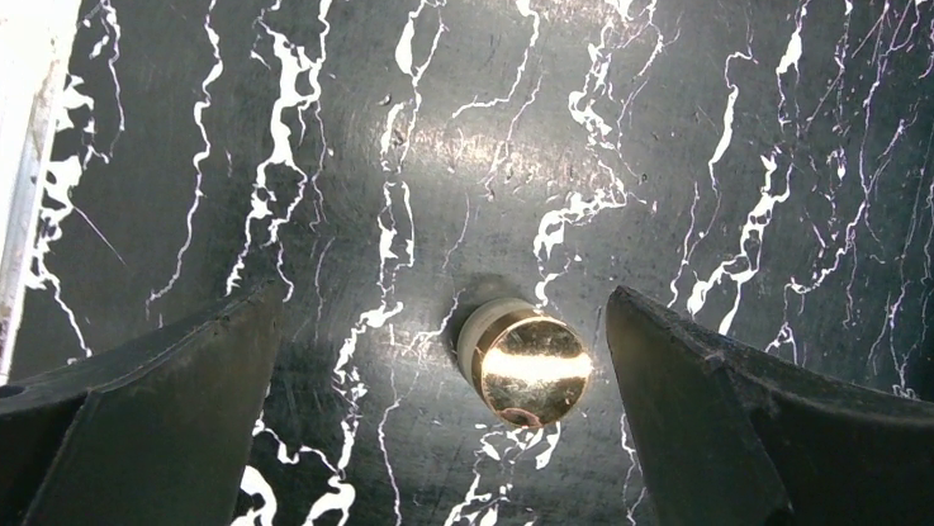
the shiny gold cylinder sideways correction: right by 3.6 centimeters
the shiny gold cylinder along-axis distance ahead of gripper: 3.7 centimeters
